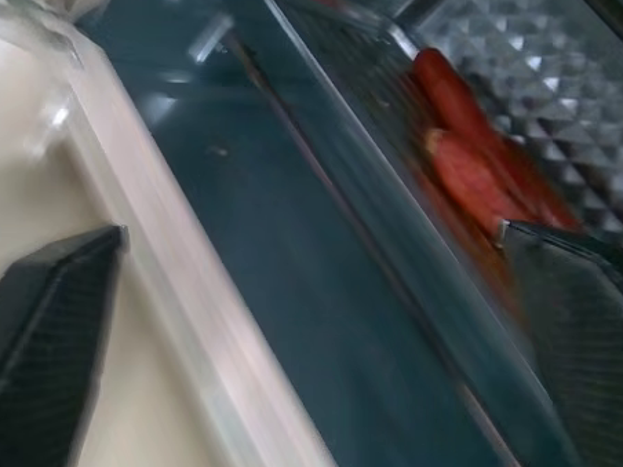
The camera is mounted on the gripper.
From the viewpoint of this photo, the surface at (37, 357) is 6cm away.
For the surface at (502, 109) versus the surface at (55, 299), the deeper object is the surface at (502, 109).
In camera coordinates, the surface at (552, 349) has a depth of 9cm.
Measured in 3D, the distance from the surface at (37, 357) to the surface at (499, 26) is 35cm.
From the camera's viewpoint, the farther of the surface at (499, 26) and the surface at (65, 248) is the surface at (499, 26).
